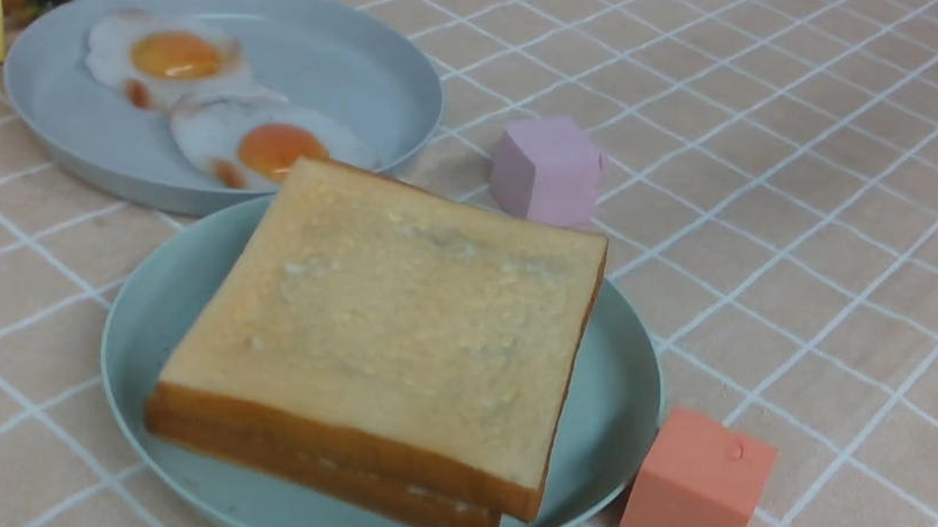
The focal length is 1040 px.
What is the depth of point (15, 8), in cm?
48.6
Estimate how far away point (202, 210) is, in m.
0.42
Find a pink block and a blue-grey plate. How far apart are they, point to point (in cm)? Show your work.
Pink block: at (545, 161), depth ~ 43.5 cm
Blue-grey plate: at (349, 71), depth ~ 52.4 cm
Gap in the image plane ~ 11.4 cm
Depth gap = 52.4 - 43.5 = 8.9 cm
Straight-line distance = sqrt(gap in the image plane**2 + depth gap**2) = sqrt(11.4**2 + 8.9**2) = 14.5 cm
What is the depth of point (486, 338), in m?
0.33
